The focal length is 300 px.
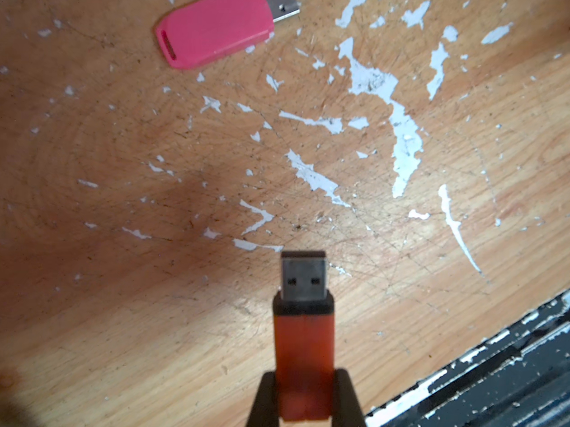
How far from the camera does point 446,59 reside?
0.439 ft

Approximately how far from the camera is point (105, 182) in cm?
13.4

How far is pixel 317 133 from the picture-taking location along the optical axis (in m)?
0.136

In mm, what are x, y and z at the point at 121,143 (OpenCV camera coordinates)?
(-67, -27, 132)

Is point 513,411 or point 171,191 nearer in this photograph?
point 171,191

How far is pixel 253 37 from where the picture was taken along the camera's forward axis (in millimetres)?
121

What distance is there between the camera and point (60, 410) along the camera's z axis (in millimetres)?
152

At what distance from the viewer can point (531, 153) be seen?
0.475 ft

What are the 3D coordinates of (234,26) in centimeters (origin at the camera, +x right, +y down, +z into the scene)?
(-1.9, -6.8, 12.0)

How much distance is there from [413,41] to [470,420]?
0.202 m

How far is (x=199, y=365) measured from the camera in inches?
5.99

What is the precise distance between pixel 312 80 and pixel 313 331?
9.8 cm

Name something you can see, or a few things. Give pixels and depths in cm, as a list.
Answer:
- orange usb drive (303, 342): 8.5 cm

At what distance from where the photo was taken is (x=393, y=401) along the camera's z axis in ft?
0.551

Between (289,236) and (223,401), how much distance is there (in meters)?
0.087

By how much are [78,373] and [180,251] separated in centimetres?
7.2

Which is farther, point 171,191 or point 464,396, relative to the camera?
point 464,396

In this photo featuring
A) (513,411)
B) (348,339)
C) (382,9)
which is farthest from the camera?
(513,411)
